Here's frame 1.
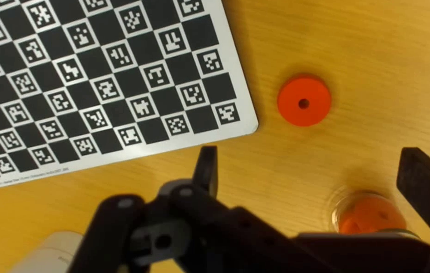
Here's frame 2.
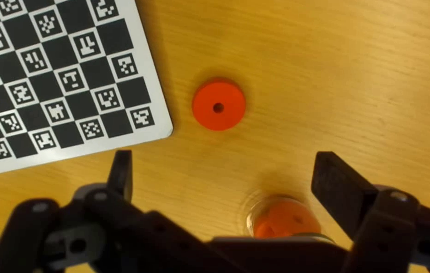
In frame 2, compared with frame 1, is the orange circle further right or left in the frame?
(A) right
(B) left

(B)

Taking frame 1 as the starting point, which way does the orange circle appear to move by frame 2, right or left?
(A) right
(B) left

(B)

